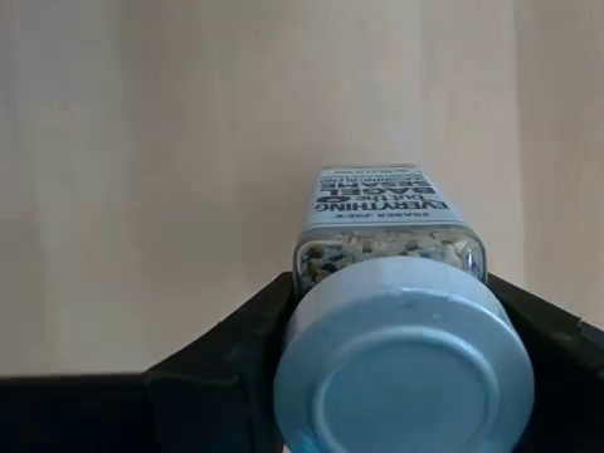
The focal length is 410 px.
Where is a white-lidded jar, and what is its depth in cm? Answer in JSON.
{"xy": [405, 373], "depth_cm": 6.4}
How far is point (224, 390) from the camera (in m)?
0.055
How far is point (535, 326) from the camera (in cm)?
7.3
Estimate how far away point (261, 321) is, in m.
0.077
